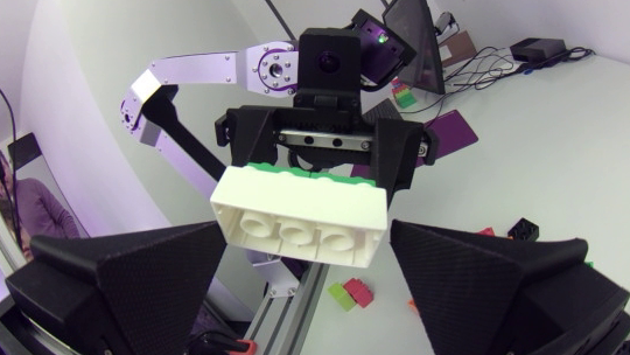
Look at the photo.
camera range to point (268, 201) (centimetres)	9.3
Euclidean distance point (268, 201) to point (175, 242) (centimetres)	3.6
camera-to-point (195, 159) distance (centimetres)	35.0
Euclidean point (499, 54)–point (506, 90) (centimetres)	49.8
